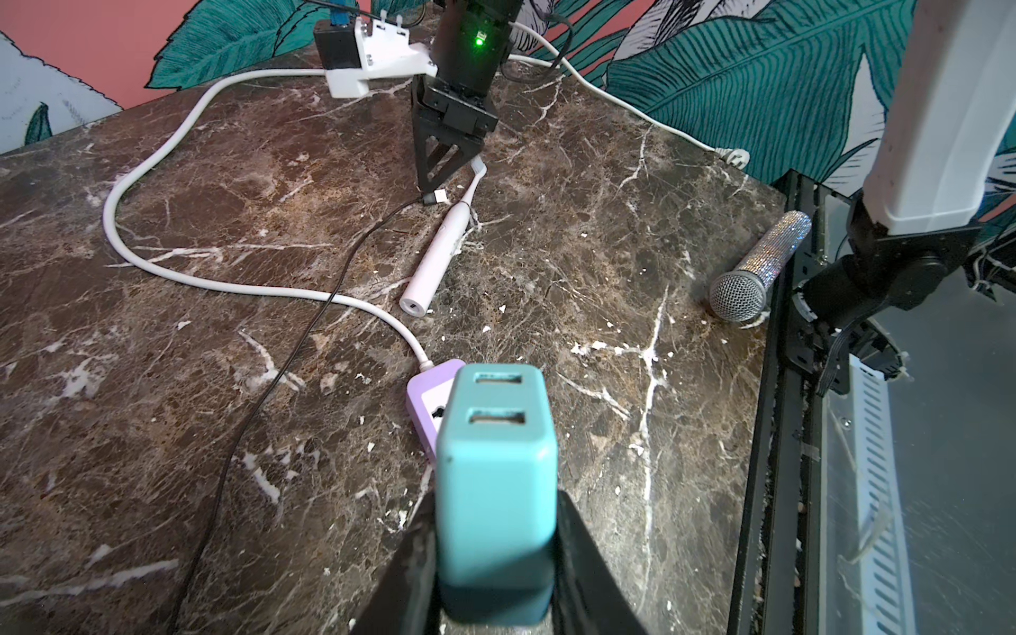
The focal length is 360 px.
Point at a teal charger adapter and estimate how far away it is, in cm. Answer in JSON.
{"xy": [495, 497], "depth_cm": 7.2}
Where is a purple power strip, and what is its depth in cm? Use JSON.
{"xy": [428, 389], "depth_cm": 26.0}
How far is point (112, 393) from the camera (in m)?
0.247
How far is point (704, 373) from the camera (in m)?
0.356
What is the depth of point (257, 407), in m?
0.257
